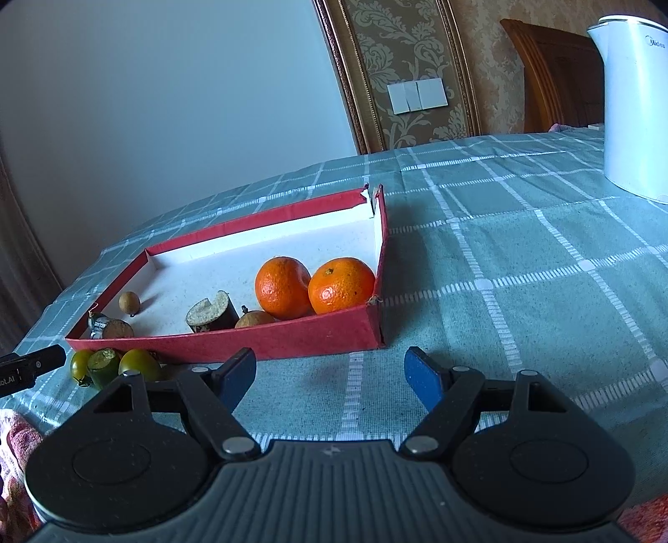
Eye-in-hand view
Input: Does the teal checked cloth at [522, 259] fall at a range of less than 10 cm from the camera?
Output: No.
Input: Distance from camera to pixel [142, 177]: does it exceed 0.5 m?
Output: Yes.
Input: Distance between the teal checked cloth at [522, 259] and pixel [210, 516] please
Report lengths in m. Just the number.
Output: 0.239
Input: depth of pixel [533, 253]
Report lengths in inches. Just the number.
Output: 8.1
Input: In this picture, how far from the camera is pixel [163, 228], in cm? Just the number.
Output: 56.6
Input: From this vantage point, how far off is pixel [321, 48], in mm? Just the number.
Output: 683
